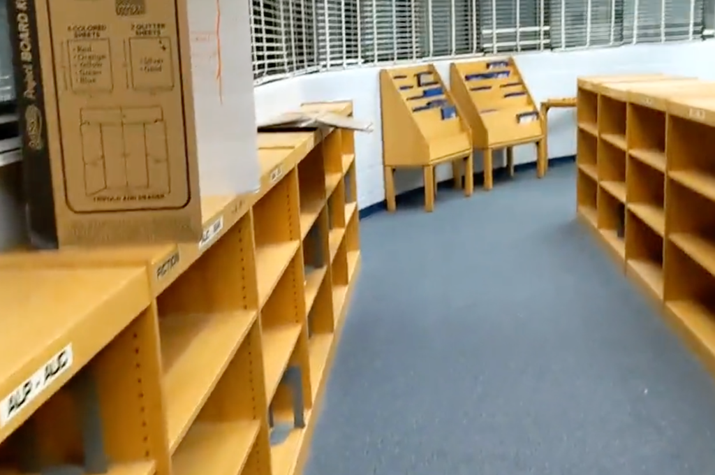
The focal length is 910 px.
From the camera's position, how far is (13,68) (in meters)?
1.48

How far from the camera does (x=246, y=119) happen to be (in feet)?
6.37

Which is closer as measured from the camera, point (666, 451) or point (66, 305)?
point (66, 305)

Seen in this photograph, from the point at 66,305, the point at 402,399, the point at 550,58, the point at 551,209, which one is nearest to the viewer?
the point at 66,305

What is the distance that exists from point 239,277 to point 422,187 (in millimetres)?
5340

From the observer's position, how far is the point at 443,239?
576cm

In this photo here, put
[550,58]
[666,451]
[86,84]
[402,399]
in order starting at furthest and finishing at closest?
[550,58] > [402,399] > [666,451] > [86,84]

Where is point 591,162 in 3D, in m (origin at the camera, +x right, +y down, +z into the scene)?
(1.55, -0.50, 6.02)

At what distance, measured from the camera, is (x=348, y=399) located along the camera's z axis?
3.29 meters

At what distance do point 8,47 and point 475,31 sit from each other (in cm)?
692

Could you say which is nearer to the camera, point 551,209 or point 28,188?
point 28,188

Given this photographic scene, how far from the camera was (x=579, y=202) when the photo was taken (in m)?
6.07

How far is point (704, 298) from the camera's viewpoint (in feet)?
12.9

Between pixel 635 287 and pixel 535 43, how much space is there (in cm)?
459

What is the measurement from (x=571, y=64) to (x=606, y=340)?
5.34 m

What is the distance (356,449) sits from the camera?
2891mm

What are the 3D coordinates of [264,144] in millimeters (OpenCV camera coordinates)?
(-298, -298, 2932)

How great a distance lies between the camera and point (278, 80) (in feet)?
15.1

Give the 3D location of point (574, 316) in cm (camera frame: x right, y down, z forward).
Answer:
(98, 35, 411)

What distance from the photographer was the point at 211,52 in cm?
180

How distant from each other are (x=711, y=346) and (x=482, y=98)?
4.48 m

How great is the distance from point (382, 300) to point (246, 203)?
2484 millimetres

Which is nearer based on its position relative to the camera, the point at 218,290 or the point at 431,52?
the point at 218,290
